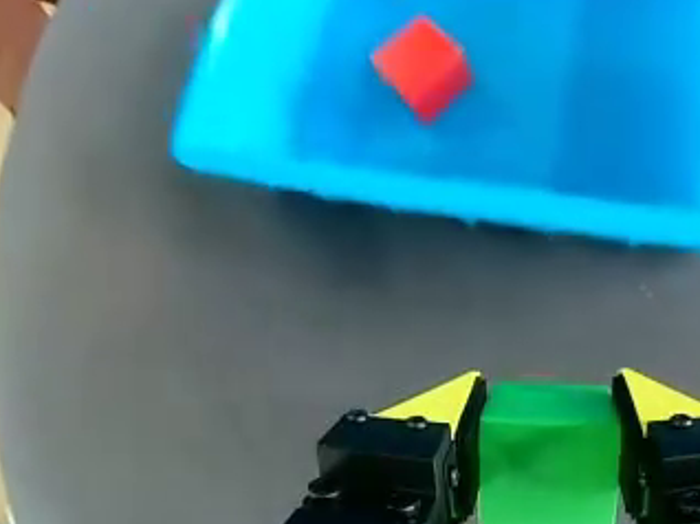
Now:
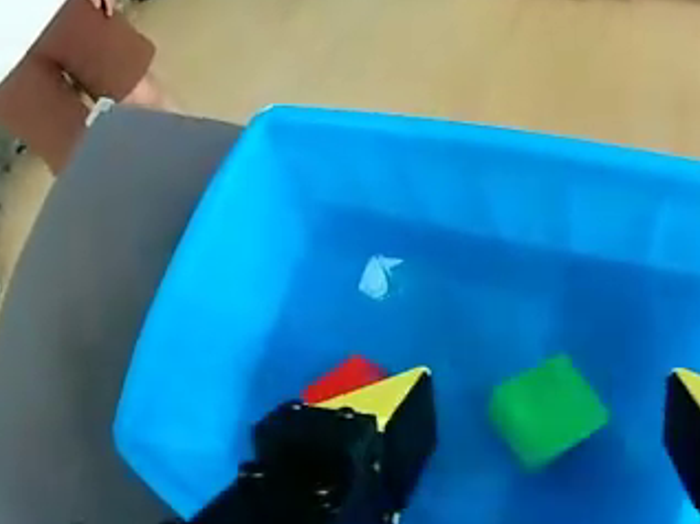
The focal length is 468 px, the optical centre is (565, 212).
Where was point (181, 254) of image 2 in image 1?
out of view
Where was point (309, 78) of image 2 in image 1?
out of view
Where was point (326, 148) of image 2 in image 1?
out of view
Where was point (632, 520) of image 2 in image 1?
[665, 148]
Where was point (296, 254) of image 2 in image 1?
out of view
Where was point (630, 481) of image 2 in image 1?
[658, 114]
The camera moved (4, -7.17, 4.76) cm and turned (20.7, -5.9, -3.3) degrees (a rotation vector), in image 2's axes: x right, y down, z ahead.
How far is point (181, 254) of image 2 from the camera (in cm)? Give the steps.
In image 1: out of view, so can't triangulate
Estimated depth ≈ 14.0 cm
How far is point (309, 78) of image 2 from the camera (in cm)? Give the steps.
In image 1: out of view, so can't triangulate
Estimated depth ≈ 136.1 cm
